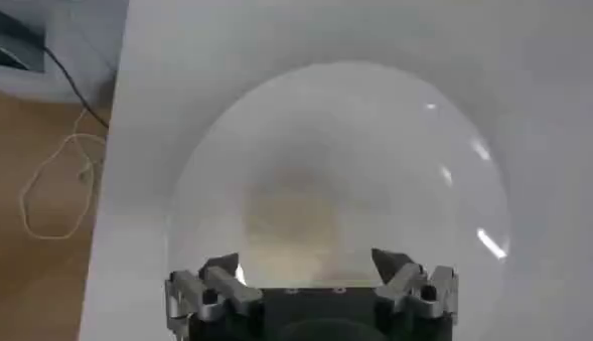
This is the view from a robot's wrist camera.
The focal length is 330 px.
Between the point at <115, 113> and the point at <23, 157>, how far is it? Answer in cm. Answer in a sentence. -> It's about 96.6 centimeters.
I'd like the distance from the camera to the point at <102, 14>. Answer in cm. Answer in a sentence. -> The depth is 74.6 centimeters.
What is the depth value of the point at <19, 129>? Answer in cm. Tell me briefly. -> Around 96.0 centimeters.
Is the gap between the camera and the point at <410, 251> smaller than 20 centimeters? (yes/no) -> No.
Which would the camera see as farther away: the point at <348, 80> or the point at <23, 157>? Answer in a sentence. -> It's the point at <23, 157>.
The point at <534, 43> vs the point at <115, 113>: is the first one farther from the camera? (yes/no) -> Yes.
